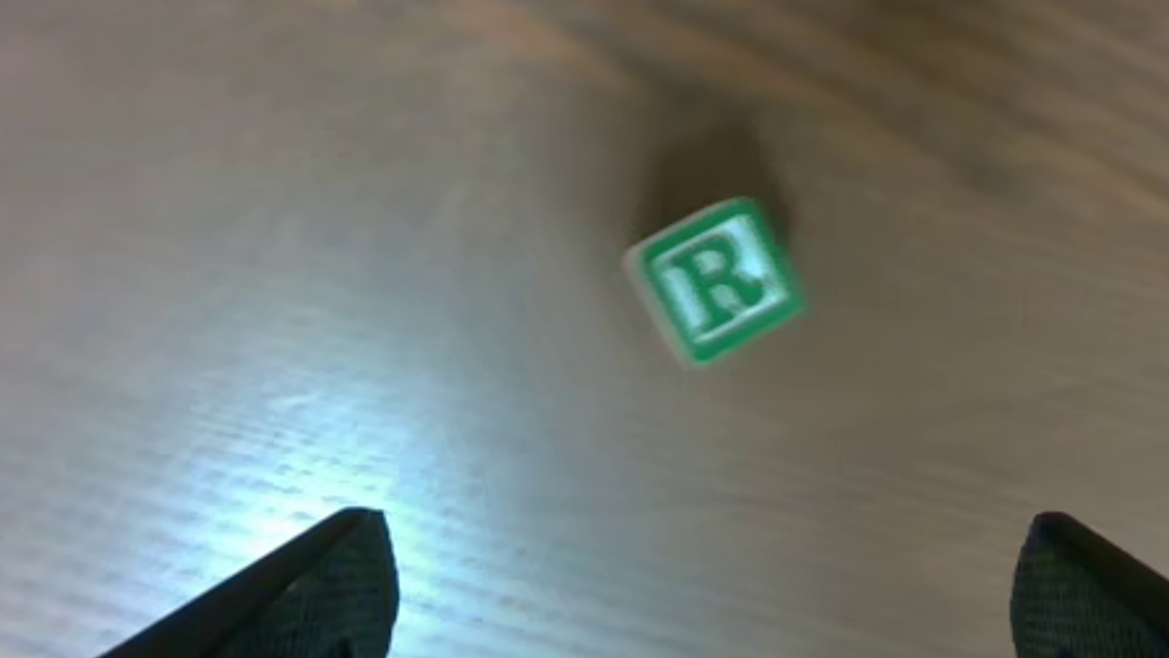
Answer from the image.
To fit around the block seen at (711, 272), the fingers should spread 3.3 centimeters.
